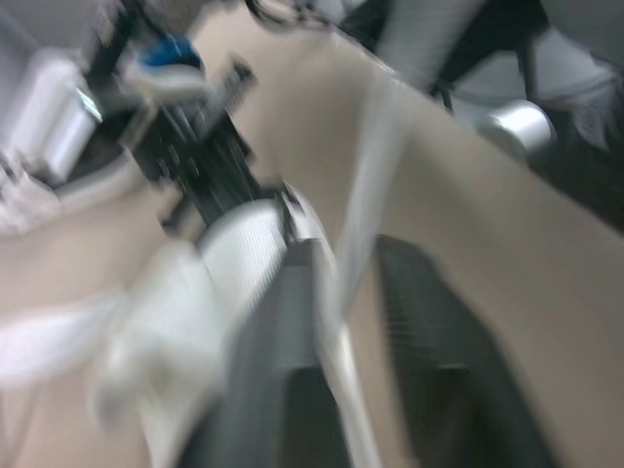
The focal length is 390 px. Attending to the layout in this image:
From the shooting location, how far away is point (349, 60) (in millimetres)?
325

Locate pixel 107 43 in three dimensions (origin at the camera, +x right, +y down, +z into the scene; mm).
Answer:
(-99, -90, 181)

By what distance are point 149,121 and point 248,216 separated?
0.069m

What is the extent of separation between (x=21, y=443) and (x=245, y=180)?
245mm

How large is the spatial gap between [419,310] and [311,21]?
0.379 metres

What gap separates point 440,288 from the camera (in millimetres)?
73

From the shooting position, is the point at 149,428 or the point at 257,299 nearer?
the point at 257,299

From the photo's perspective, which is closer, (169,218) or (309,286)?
(309,286)

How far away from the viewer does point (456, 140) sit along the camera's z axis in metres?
0.218

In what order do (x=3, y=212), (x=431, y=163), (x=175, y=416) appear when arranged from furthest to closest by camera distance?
(x=3, y=212), (x=431, y=163), (x=175, y=416)

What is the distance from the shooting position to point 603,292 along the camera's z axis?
141 mm

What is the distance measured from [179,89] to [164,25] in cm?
5.9

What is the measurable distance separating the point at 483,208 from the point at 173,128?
6.07 inches

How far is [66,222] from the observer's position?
40.4cm

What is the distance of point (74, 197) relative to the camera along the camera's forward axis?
0.351 meters

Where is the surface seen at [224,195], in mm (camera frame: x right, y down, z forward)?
(-44, -18, 189)

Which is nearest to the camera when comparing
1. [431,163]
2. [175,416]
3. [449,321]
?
[449,321]

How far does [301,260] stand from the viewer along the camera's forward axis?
0.076 m

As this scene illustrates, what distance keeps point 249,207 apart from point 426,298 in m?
0.125

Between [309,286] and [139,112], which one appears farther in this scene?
[139,112]

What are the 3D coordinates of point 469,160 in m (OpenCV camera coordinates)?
(0.084, -0.038, 0.206)

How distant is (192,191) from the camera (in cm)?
19.5

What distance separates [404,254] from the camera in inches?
3.20
